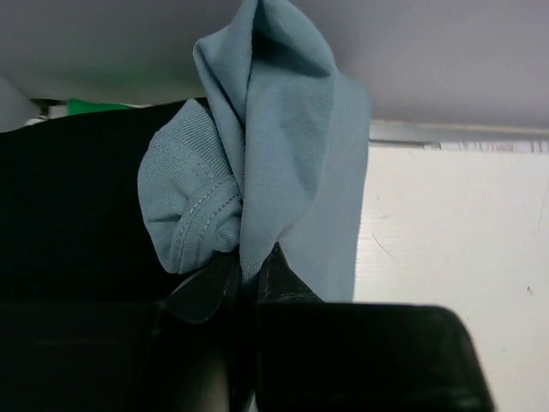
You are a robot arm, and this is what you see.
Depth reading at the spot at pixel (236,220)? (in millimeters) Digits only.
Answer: 129
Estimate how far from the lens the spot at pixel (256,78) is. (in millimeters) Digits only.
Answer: 136
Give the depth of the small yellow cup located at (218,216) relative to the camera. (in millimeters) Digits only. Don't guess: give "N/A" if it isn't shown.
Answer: N/A
